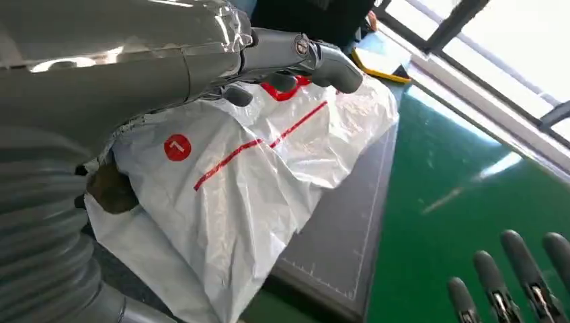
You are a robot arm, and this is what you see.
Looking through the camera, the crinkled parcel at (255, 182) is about 19.1 cm away.
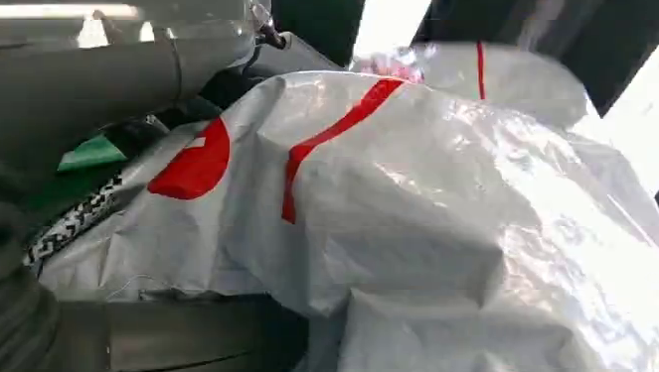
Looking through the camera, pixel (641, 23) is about 31.8 cm away.
